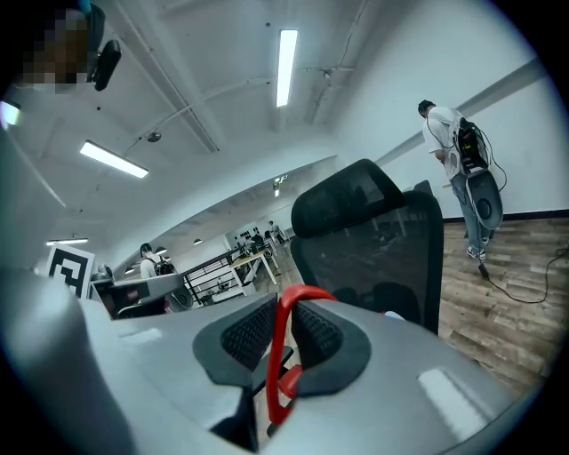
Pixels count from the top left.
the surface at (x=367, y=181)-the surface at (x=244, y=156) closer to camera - The surface at (x=367, y=181)
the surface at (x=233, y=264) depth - 9.0 feet
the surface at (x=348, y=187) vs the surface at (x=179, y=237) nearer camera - The surface at (x=348, y=187)
